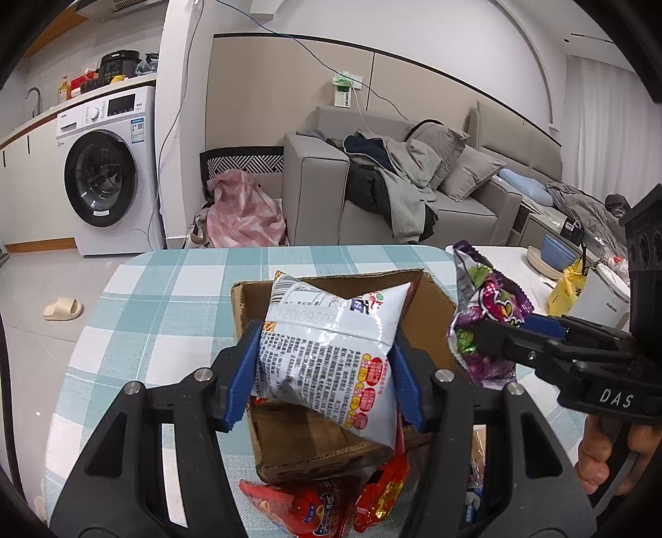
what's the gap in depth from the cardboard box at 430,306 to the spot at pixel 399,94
1.61 metres.
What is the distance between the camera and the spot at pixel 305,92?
1.81 metres.
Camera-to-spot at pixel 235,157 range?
1.87 metres.
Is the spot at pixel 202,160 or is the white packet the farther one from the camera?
The spot at pixel 202,160.
